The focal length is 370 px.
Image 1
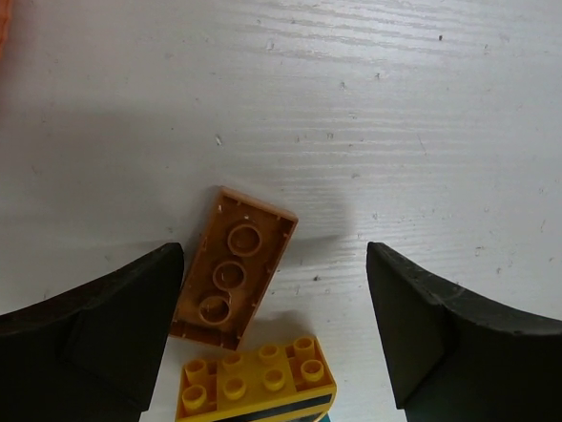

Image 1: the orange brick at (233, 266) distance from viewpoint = 15.1 cm.
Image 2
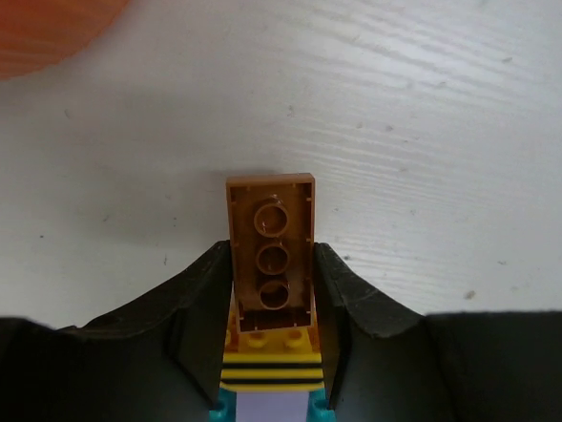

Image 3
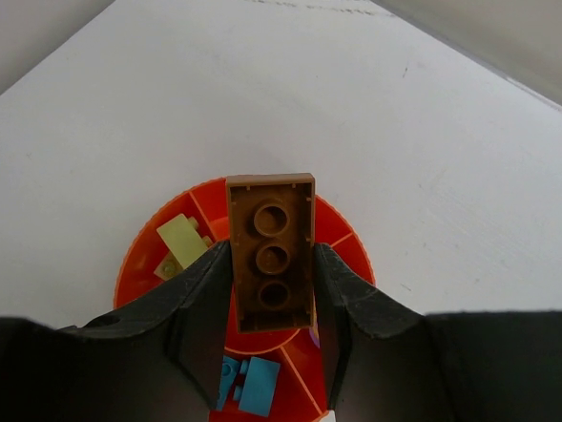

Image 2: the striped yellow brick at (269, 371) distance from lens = 15.8 cm.
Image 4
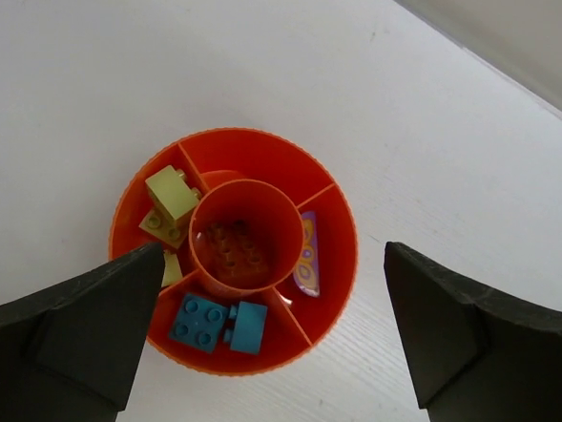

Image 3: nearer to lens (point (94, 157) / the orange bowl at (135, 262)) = The orange bowl at (135, 262).
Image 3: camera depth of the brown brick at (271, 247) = 14.1 cm.
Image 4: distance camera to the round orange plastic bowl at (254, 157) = 27.1 cm.
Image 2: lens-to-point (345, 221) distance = 17.3 cm.
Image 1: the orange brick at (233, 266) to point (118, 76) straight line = 8.1 cm.
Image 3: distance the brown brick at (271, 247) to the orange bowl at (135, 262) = 11.7 cm.
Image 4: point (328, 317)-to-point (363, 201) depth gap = 12.4 cm.
